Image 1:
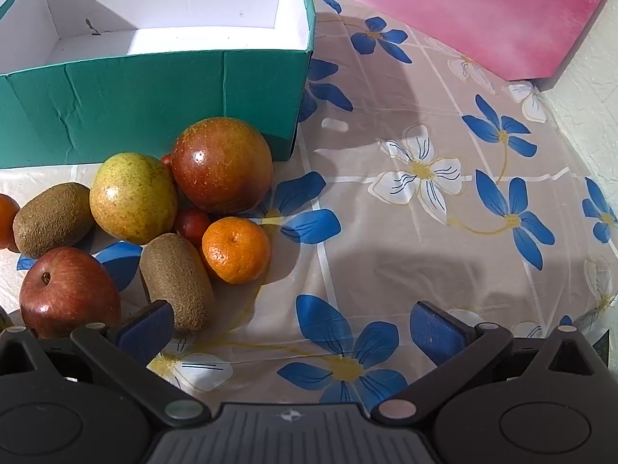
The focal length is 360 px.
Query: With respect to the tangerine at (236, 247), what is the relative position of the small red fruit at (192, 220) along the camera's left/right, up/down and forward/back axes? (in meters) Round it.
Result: Left: 0.03 metres, up: 0.02 metres, forward: 0.02 metres
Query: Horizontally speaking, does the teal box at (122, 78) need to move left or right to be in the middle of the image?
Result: Right
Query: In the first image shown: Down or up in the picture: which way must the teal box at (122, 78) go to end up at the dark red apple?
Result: Down
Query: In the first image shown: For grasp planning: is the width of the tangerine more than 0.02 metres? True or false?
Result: True
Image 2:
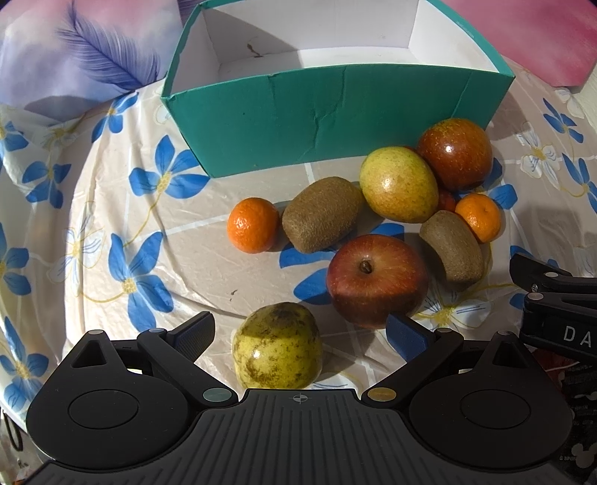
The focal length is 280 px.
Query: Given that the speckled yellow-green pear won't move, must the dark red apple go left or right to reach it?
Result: Left
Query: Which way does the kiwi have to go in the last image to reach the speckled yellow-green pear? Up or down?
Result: Down
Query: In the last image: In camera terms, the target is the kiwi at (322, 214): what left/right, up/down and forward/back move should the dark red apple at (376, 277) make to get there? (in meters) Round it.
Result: Left: 0.03 metres, up: 0.04 metres, forward: 0.03 metres
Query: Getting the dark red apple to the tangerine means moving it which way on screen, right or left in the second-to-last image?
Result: Right
